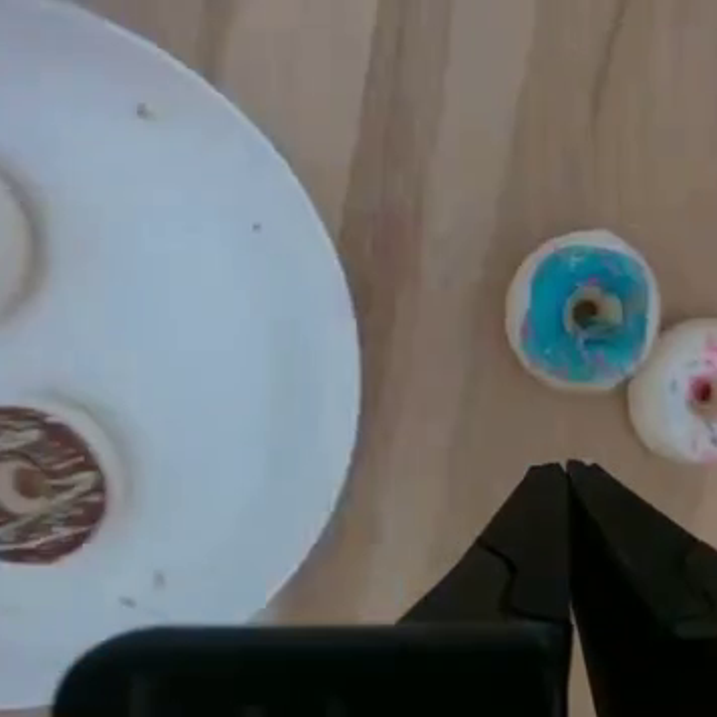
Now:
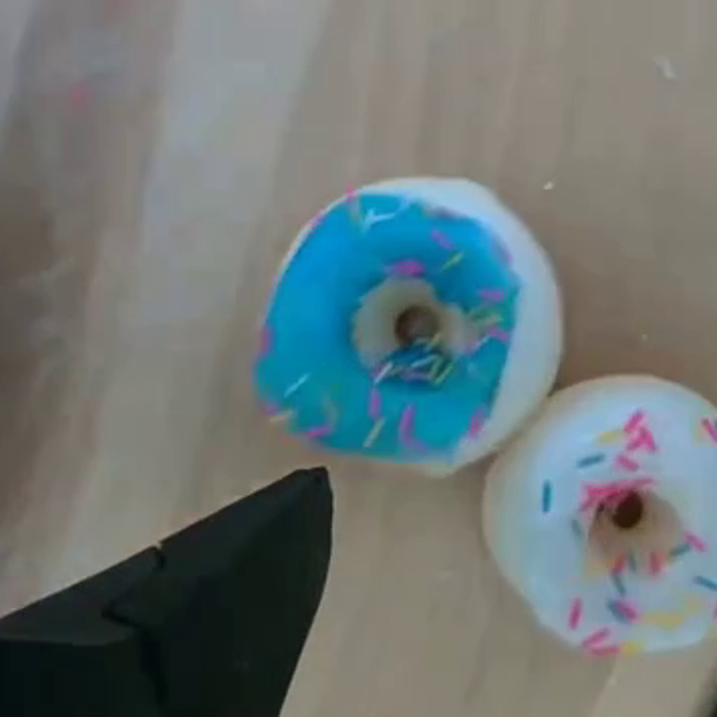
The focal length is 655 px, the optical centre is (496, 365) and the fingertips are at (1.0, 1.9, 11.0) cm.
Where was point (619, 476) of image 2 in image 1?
[707, 370]
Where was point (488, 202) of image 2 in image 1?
[616, 238]
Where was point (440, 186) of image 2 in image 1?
[594, 237]
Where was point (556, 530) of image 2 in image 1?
[679, 403]
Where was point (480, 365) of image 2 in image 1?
[632, 330]
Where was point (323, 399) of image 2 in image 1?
[562, 356]
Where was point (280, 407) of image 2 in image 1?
[540, 364]
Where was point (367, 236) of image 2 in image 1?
[572, 270]
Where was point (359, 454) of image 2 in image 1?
[580, 382]
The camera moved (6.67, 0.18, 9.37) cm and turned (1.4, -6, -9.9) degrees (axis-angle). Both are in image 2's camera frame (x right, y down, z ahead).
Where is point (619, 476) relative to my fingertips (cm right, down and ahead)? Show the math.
In image 1: (707, 370)
Lens distortion: small
Corrected for the turn = (707, 370) rotated by (-1.4, 6, 9.9) degrees = (780, 430)
Parallax in x = 780 − 619 = 161 px
Pixels from centre = 780 − 496 = 284 px
Depth = (focal length × move right − pixels from centre × move ahead) ÷ parallax = (655 × 6.67 − 284 × 9.37) ÷ 161 = (4368.85 − 2661.08) ÷ 161 = 1707.77 ÷ 161 = 10.6 cm
Right of the camera = (x − centre x) × depth ÷ focal length = (619 − 496) × 10.6 ÷ 655 = 2.0 cm
Down from the camera = (y − centre y) × depth ÷ focal length = (476 − 365) × 10.6 ÷ 655 = 1.8 cm
Offset = (right, down, depth) − fingertips = (2.0, 1.8, 10.6) − (1.0, 1.9, 11.0) = (1.0, -0.1, -0.4) cm
Between the fingers? yes
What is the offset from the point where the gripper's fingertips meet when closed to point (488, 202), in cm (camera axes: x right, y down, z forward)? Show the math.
In image 1: (616, 238)
Lens distortion: small
Corrected for the turn = (616, 238) rotated by (-1.4, 6, 9.9) degrees = (707, 280)
Parallax in x = 707 − 488 = 219 px
Pixels from centre = 707 − 496 = 211 px
Depth = (focal length × move right − pixels from centre × move ahead) ÷ parallax = (655 × 6.67 − 211 × 9.37) ÷ 219 = (4368.85 − 1977.07) ÷ 219 = 2391.78 ÷ 219 = 10.9 cm
Right of the camera = (x − centre x) × depth ÷ focal length = (488 − 496) × 10.9 ÷ 655 = -0.1 cm
Down from the camera = (y − centre y) × depth ÷ focal length = (202 − 365) × 10.9 ÷ 655 = -2.7 cm
Offset = (right, down, depth) − fingertips = (-0.1, -2.7, 10.9) − (1.0, 1.9, 11.0) = (-1.1, -4.6, -0.1) cm
Between the fingers? no
